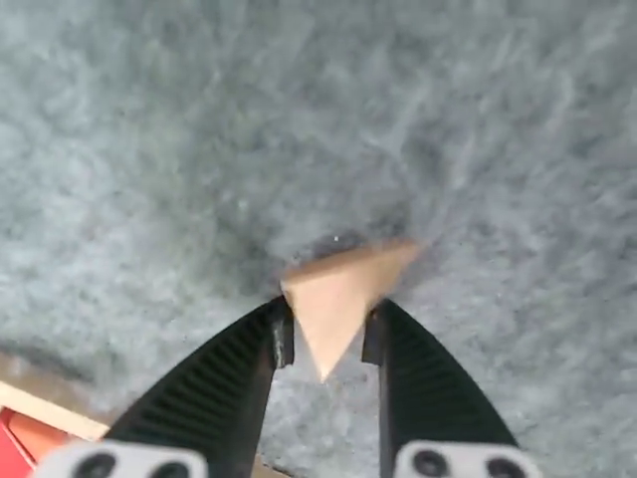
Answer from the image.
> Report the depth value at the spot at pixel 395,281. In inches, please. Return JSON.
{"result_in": 4.6}
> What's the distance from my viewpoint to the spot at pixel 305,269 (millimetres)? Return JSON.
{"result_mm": 116}
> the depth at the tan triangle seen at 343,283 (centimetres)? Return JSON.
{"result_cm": 11.1}
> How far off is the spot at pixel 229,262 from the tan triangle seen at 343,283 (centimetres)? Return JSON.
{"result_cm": 3.1}
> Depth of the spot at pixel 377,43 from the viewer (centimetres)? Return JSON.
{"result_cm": 9.3}
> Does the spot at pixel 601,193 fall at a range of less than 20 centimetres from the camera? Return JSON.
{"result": true}
